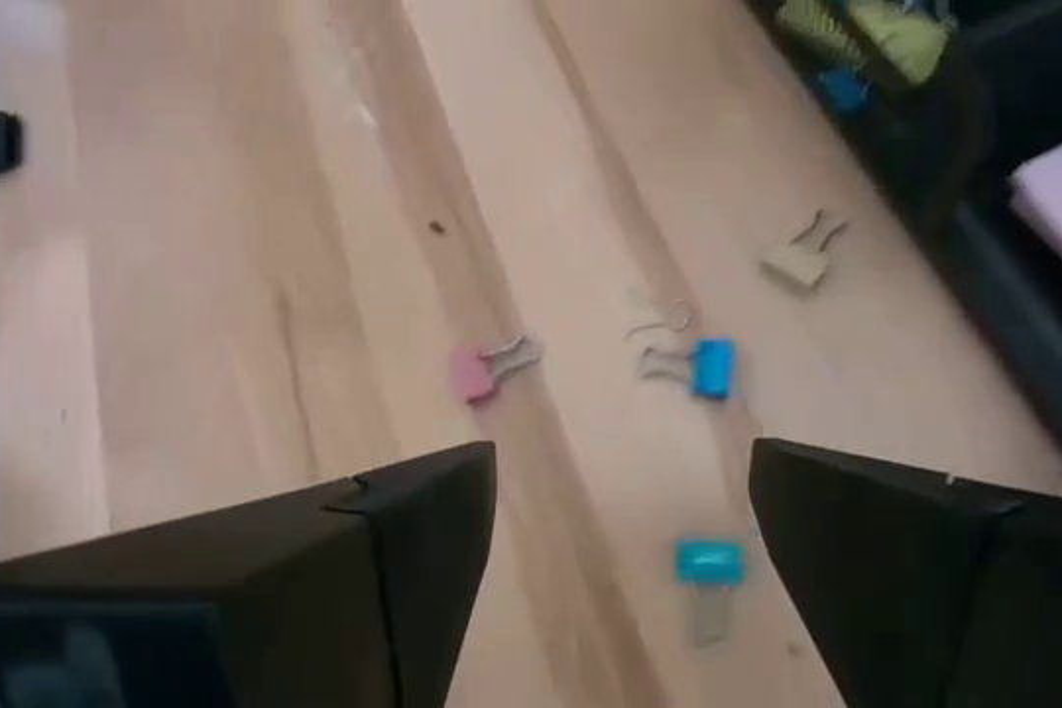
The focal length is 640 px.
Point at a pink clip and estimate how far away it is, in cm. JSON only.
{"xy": [482, 364], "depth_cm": 18.2}
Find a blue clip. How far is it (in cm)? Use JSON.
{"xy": [712, 351], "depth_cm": 16.6}
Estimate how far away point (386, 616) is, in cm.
6.5
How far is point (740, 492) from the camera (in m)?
0.159
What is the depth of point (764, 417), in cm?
16.3
